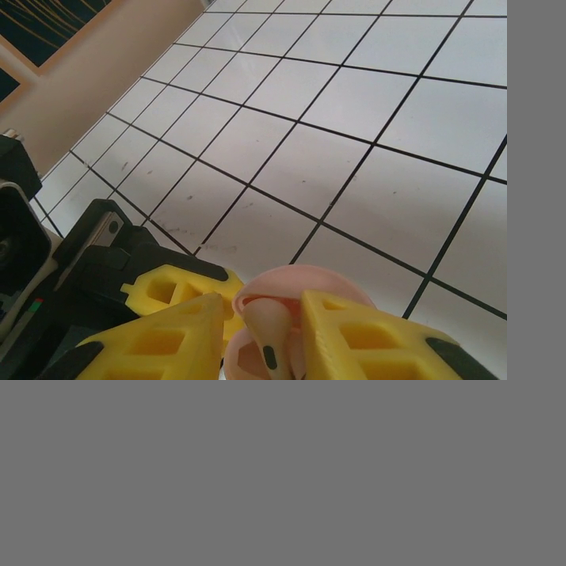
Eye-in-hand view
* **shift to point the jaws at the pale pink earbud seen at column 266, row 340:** 0.2 cm to the right, 0.5 cm down
